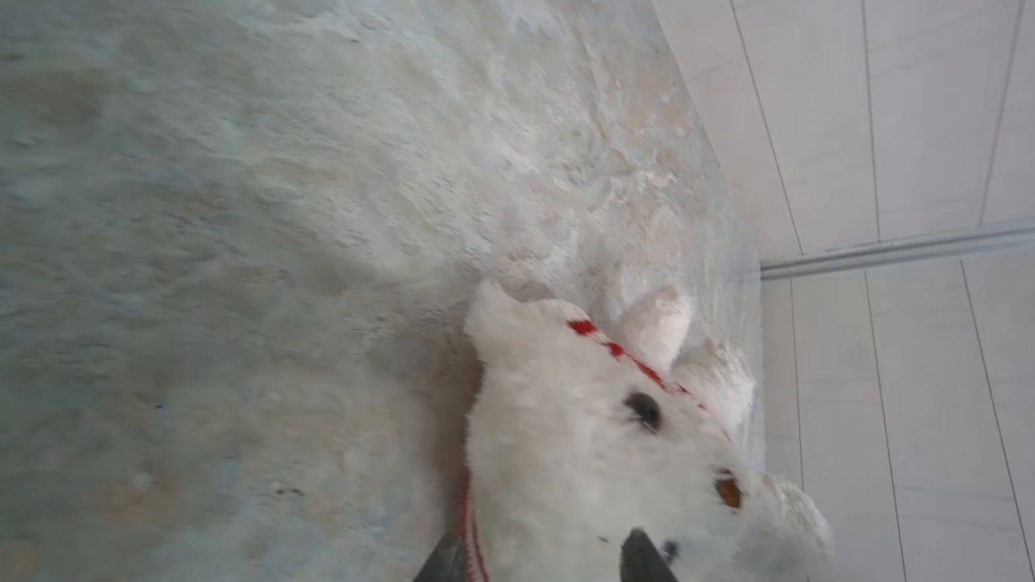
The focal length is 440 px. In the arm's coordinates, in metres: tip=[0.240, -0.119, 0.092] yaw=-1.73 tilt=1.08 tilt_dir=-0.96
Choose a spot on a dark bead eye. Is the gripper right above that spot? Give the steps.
Dark bead eye: pixel (641, 401)
Where the gripper would land: (311, 502)
Offset right in the picture ≈ 0.071 m
Offset up in the picture ≈ 0.030 m
Picture right, in the arm's axes = (cos(yaw), sin(yaw)) = (cos(-1.73), sin(-1.73)) = (-0.159, -0.987)
Picture up, in the arm's axes = (-sin(yaw), cos(yaw)) = (0.987, -0.159)
Move = offset right * picture right + offset up * picture up = 0.071 * (-0.159, -0.987) + 0.030 * (0.987, -0.159) = (0.018, -0.075) m
Goal = tip + move = (0.240, -0.119) + (0.018, -0.075) = (0.258, -0.194) m
Length of the move = sqrt(0.018^2 + (-0.075)^2) = 0.077 m
Lined up (within 0.02 m)? 0.077 >= 0.02, so no
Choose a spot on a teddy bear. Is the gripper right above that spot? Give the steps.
Teddy bear: pixel (606, 423)
Where the gripper would land: (311, 502)
Offset right in the picture ≈ 0.055 m
Offset up in the picture ≈ 0.023 m
Picture right, in the arm's axes = (cos(yaw), sin(yaw)) = (cos(-1.73), sin(-1.73)) = (-0.159, -0.987)
Picture up, in the arm's axes = (-sin(yaw), cos(yaw)) = (0.987, -0.159)
Move = offset right * picture right + offset up * picture up = 0.055 * (-0.159, -0.987) + 0.023 * (0.987, -0.159) = (0.014, -0.058) m
Goal = tip + move = (0.240, -0.119) + (0.014, -0.058) = (0.254, -0.177) m
Length of the move = sqrt(0.014^2 + (-0.058)^2) = 0.060 m
Lined up (within 0.02 m)? 0.060 >= 0.02, so no
